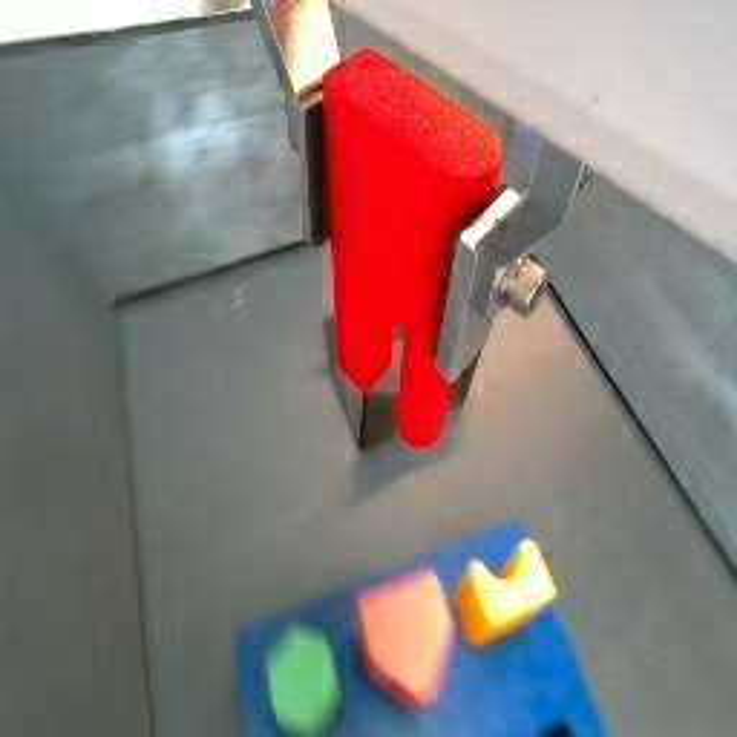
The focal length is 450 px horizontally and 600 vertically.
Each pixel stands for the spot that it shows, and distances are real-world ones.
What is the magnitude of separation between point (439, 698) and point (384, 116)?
28.7 centimetres

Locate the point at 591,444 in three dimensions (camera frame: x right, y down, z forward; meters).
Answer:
(0.238, 0.056, 0.460)

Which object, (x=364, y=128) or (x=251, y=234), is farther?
(x=251, y=234)

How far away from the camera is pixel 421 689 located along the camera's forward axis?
257mm

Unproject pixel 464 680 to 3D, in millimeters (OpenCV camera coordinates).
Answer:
(72, 159, 306)

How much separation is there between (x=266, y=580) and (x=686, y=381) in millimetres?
432

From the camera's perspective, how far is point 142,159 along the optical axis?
1.617ft

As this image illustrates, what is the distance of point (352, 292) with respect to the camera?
0.16 m

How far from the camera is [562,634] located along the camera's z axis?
12.77 inches

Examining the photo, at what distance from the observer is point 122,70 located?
19.01 inches

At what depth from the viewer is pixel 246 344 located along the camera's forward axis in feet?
1.61

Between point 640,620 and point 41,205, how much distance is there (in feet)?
2.12

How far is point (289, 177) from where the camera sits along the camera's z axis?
54.2 cm

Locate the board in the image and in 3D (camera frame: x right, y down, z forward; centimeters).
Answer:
(551,680), at (13.3, 16.1, 31.0)

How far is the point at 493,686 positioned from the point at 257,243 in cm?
41.9

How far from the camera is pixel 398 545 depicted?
0.40m

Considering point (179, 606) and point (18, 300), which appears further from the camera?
point (18, 300)

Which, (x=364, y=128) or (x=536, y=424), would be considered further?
(x=536, y=424)
